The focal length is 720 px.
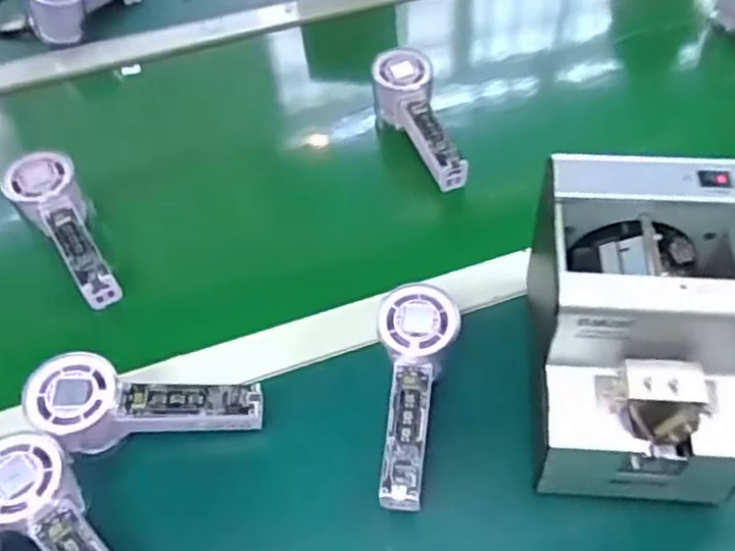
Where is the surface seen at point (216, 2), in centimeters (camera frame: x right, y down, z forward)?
(-18.3, -33.4, 89.3)

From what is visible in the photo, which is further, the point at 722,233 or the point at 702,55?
the point at 702,55

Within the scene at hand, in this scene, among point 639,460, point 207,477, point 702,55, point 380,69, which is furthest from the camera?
point 702,55

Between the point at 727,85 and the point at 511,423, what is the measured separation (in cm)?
136.0

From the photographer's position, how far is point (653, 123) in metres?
1.728

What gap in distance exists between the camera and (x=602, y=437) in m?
0.417

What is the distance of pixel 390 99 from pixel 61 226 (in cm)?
31.8

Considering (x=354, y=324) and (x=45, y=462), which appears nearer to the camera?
(x=45, y=462)

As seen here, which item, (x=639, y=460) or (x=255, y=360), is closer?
(x=639, y=460)

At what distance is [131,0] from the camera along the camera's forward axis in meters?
0.897

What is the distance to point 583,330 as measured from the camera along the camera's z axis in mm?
411

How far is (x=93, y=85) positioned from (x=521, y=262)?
601 millimetres

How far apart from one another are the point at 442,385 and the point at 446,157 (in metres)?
0.210

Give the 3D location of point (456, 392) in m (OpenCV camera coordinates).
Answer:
(0.072, 0.094, 0.571)

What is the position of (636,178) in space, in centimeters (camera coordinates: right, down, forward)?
(17.1, -6.2, 44.7)

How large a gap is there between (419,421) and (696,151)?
4.973 ft

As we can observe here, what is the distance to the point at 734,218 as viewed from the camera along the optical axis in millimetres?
439

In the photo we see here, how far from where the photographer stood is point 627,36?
1.636 meters

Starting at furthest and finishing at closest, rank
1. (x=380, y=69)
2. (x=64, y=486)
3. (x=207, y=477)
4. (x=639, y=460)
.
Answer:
(x=380, y=69) > (x=207, y=477) > (x=64, y=486) > (x=639, y=460)

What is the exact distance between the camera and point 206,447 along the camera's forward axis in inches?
21.29

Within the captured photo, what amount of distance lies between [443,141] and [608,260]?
256 mm

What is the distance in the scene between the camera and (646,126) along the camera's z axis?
1738 mm

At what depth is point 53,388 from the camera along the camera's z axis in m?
0.487
